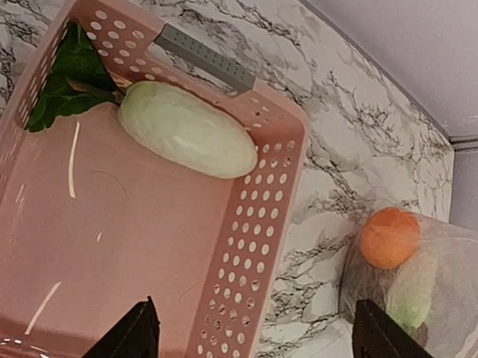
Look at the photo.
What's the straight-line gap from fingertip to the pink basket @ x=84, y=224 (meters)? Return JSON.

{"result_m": 0.196}

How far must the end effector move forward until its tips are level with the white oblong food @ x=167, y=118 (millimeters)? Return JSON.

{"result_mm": 169}

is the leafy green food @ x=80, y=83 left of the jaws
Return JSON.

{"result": true}

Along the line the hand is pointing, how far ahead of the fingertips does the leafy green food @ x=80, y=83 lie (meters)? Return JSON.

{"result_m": 0.178}

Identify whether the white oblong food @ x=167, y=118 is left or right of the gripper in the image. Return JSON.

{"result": "left"}

